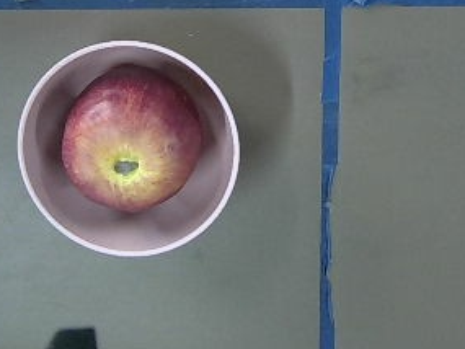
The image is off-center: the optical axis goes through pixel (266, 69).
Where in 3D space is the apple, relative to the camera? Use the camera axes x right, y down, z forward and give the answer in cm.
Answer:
(-6.9, 3.7, 38.9)
